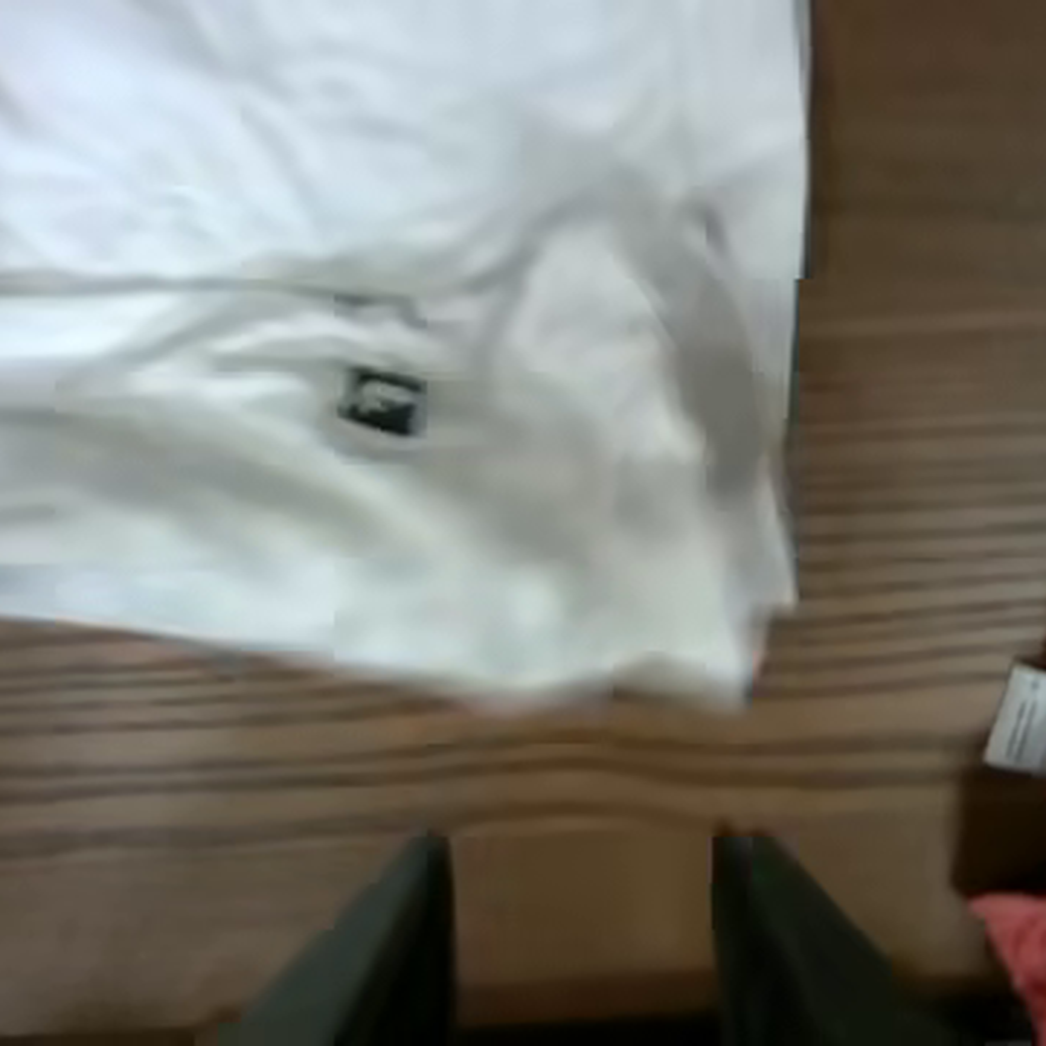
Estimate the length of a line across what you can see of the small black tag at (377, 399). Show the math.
True span: about 1.9 cm
Opposite edges: (346, 390), (422, 412)
Span in the image = sqrt((422 - 346)^2 + (412 - 390)^2) = 79 px
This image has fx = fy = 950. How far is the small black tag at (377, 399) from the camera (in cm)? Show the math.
Distance from the camera = focal length * true span / span in the image = 950 * 1.9 / 79 = 22.8 cm
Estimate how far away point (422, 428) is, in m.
0.24
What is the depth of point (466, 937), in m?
0.30
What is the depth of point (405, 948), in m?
0.07
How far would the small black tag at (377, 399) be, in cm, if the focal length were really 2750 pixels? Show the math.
Distance from the camera = focal length * true span / span in the image = 2750 * 1.9 / 79 = 66.1 cm
